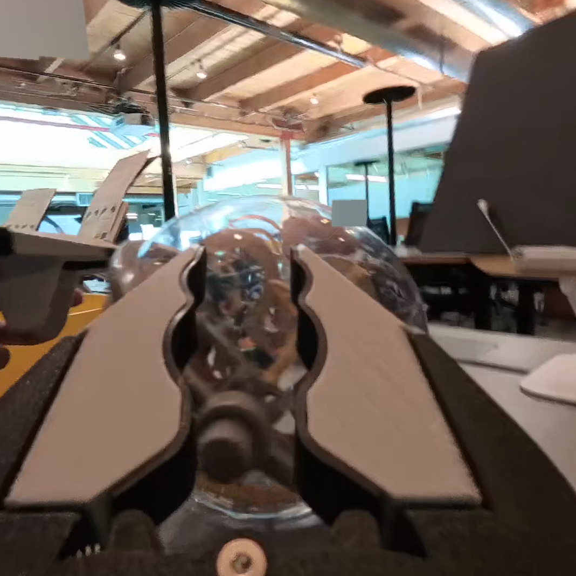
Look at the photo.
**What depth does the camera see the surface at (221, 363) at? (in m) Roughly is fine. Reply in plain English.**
Somewhere near 0.17 m.

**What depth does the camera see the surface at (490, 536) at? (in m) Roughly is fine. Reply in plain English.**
Somewhere near 0.06 m.

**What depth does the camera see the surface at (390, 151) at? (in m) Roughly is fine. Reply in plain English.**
Somewhere near 3.44 m.

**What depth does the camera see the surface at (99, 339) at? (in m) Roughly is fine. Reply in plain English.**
Somewhere near 0.09 m.

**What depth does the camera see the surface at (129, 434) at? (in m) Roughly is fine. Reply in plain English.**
Somewhere near 0.07 m.

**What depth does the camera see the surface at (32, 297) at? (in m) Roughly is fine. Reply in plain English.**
Somewhere near 0.25 m.

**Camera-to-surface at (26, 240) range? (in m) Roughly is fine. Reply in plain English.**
0.24 m, roughly.

